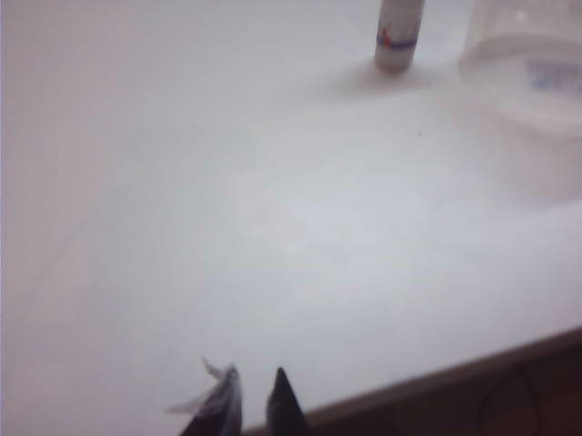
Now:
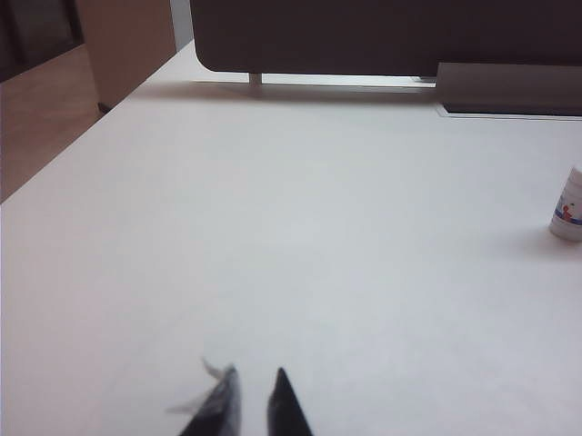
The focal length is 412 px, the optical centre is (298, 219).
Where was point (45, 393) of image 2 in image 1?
out of view
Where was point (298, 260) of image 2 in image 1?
[90, 159]
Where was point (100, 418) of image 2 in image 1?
out of view
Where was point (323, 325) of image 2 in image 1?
[119, 230]
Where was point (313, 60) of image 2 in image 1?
out of view
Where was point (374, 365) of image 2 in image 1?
[177, 260]
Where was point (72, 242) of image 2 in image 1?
out of view
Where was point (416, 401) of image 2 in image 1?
[222, 287]
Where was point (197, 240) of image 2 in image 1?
out of view
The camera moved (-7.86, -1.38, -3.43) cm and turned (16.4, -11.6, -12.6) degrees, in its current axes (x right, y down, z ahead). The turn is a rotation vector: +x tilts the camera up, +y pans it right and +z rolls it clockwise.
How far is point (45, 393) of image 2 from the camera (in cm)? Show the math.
In image 1: out of view, so can't triangulate
Estimated depth ≈ 23.9 cm
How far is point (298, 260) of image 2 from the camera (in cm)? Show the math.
In image 1: (90, 159)
Lens distortion: small
With the camera's turn undone = (90, 159) rotated by (-16.4, 11.6, 12.6) degrees = (192, 246)
Parallax in x = 192 − 298 = -106 px
Pixels from centre = 192 − 298 = -106 px
Depth = (focal length × move right − pixels from centre × move ahead) / parallax = (412 × (-7.86) − (-106) × (-3.43)) / (-106) = (-3238.32 − 363.58) / (-106) = -3601.9 / (-106) = 34.0 cm
